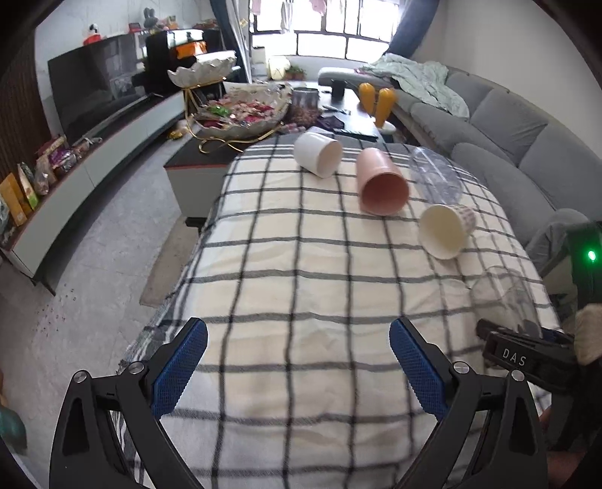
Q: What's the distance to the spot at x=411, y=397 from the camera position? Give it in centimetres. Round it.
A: About 17 centimetres from the camera.
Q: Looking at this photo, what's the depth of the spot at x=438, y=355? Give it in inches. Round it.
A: That's 3 inches.
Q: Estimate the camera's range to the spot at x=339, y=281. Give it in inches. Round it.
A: The spot at x=339, y=281 sits about 10 inches away.
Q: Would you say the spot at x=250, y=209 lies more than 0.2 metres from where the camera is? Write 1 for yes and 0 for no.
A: 1
